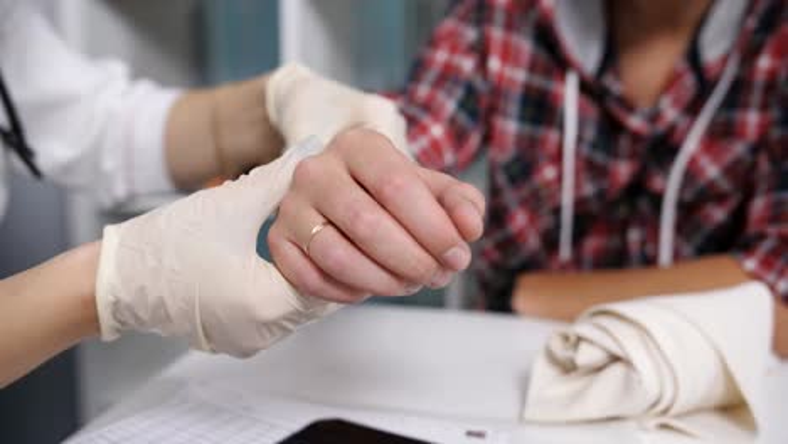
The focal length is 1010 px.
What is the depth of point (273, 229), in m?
0.526
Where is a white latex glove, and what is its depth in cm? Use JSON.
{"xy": [204, 268], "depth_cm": 51.7}
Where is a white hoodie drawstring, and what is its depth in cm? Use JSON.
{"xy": [686, 158], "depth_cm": 81.3}
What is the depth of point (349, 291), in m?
0.511
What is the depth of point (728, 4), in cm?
81.3
